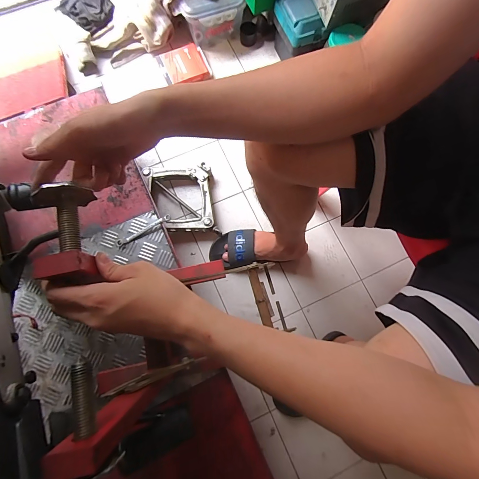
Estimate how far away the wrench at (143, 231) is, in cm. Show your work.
Opposite edges: (118, 245), (170, 217)
Physical size across the line of sight ≈ 14.1 cm
Size in pixels = sqrt((170 - 118)^2 + (245 - 217)^2) = 59 px
Focal length ≈ 270 px
Depth = focal length * physical size / size in pixels = 270 * 14.1 / 59 = 64.5 cm
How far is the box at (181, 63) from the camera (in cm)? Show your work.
Opposite edges: (163, 74), (205, 59)
Physical size across the line of sight ≈ 15.8 cm
Size in pixels = sqrt((205 - 163)^2 + (74 - 59)^2) = 45 px
Depth = focal length * physical size / size in pixels = 270 * 15.8 / 45 = 94.8 cm
